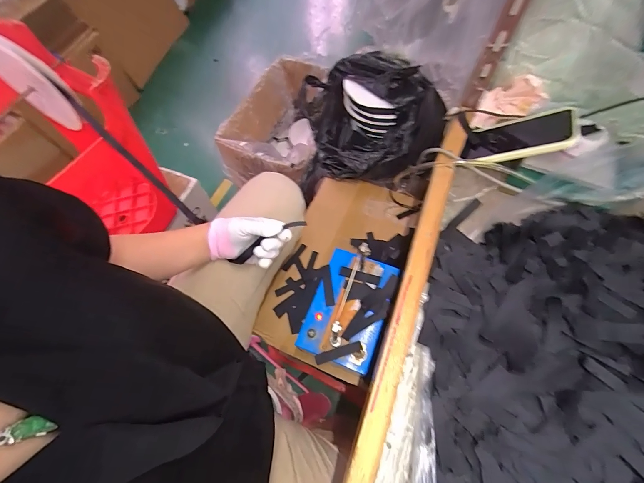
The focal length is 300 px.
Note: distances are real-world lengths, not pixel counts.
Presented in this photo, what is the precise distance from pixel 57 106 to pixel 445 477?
3.108 ft

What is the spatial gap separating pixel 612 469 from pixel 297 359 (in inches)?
16.99

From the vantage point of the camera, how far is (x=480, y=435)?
0.336 m

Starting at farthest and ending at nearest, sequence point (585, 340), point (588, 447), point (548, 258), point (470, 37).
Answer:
point (470, 37), point (548, 258), point (585, 340), point (588, 447)

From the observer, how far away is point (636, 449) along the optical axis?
12.45 inches

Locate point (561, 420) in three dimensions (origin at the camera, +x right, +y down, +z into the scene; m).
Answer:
(0.262, 0.196, 0.334)

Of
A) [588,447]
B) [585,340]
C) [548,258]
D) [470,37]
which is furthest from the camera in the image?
[470,37]

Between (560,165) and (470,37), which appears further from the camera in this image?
(470,37)

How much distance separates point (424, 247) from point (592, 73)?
40.2 centimetres

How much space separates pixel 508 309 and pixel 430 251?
121 mm

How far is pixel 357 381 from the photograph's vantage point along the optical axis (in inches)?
21.32

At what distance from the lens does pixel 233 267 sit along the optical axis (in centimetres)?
52.1

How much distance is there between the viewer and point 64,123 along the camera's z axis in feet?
2.305

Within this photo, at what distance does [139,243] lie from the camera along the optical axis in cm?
43.4

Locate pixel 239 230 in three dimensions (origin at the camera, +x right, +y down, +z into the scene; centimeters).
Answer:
(-12.5, -1.8, 46.1)

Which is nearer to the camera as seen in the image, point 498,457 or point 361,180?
point 498,457

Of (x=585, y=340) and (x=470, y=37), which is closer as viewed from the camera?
(x=585, y=340)

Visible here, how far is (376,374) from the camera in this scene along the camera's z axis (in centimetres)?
36.3

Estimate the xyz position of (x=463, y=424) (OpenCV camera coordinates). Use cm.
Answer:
(16.0, 20.7, 34.4)

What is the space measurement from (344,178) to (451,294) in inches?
16.12

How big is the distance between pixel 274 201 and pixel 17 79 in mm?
601

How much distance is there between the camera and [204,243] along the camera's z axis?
0.470 m

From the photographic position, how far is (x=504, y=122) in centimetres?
52.8
